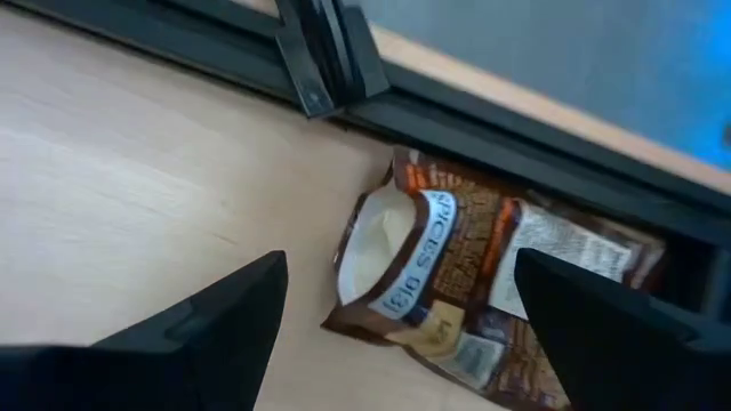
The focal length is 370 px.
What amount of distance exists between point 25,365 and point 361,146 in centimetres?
10.9

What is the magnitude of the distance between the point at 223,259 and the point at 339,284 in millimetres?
40

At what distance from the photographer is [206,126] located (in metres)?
0.124

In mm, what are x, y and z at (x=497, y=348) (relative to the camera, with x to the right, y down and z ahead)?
(44, 48, 123)

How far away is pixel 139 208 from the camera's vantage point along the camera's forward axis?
120mm

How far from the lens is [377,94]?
112 mm

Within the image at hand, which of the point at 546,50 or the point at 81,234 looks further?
the point at 546,50

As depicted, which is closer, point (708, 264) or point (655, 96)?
point (708, 264)

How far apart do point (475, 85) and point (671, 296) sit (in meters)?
0.113

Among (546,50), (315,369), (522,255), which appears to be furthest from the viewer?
(546,50)

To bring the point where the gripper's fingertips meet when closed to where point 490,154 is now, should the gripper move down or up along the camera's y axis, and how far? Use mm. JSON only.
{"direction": "up", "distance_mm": 36}

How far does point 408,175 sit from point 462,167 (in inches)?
0.81

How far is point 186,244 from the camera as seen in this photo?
0.123m

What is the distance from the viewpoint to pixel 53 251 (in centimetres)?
11.6

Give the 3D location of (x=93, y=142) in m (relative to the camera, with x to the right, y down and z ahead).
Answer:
(-0.088, -0.020, 0.118)

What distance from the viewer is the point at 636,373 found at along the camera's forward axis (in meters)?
0.064

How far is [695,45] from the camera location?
75.9 cm

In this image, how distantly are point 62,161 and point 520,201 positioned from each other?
155 mm

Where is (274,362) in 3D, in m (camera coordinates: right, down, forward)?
(-0.032, 0.055, 0.128)

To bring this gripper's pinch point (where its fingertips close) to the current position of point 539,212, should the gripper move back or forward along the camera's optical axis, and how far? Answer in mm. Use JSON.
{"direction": "forward", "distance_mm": 30}

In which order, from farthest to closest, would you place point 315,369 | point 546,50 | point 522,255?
point 546,50, point 315,369, point 522,255

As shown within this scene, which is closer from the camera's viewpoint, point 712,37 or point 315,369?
point 315,369

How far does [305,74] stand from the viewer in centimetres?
10.9

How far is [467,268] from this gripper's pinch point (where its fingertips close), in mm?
26

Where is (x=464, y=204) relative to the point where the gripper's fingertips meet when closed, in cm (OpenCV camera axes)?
(2.3, -1.9, 1.6)

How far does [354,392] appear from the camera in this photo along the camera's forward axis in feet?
0.436

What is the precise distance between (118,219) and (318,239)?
0.214 feet
